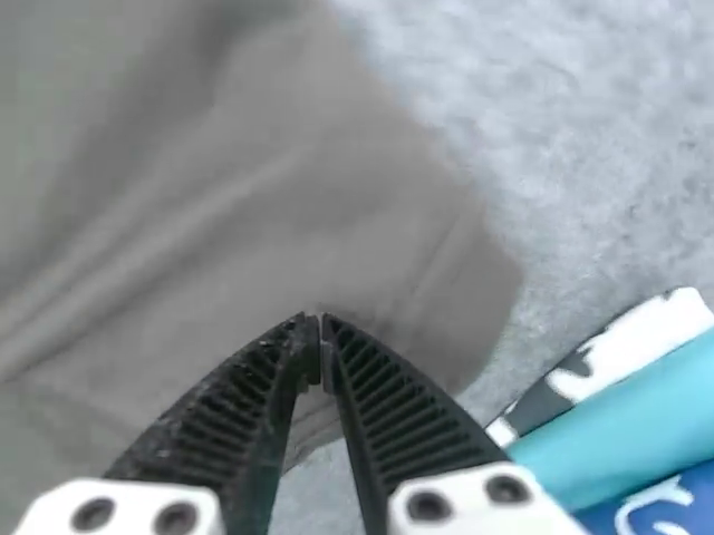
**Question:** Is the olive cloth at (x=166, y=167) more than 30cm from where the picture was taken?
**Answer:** No.

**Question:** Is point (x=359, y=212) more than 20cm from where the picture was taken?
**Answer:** No.

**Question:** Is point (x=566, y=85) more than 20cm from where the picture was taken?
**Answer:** No.

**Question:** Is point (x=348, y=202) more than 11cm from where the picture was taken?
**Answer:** Yes.

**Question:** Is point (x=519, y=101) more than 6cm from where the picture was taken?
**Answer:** Yes.

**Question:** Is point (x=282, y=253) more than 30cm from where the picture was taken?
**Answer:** No.

